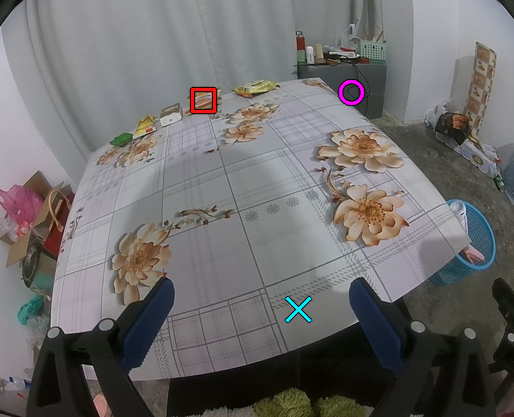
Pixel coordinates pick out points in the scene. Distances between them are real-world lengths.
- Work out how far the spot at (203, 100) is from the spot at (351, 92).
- Roughly 950 millimeters in a straight line.
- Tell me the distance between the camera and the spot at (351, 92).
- 1045 millimeters, roughly.
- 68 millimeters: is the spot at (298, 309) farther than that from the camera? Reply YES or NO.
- YES
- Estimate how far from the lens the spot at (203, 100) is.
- About 507 millimeters from the camera.
